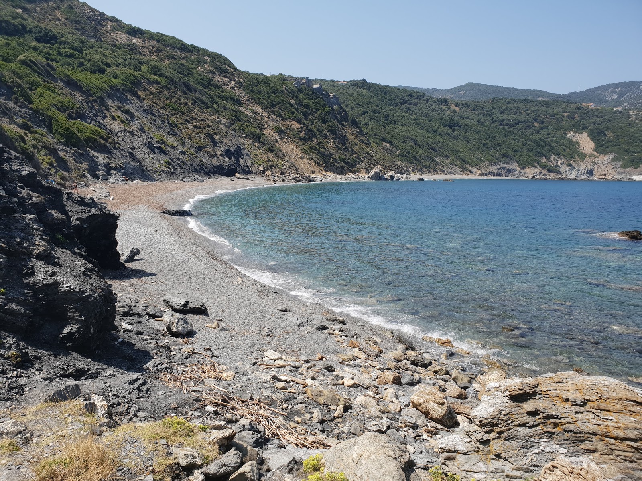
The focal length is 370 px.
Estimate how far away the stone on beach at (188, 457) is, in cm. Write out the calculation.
Opposite edges: (173, 455), (202, 456)
Actual span ≈ 35.1 cm
Span in the image = √((202 − 173)² + (456 − 455)²) = 29 px
Distance from the camera = focal length × actual span ÷ span in the image = 370 × 35.1 ÷ 29 = 447.8 cm
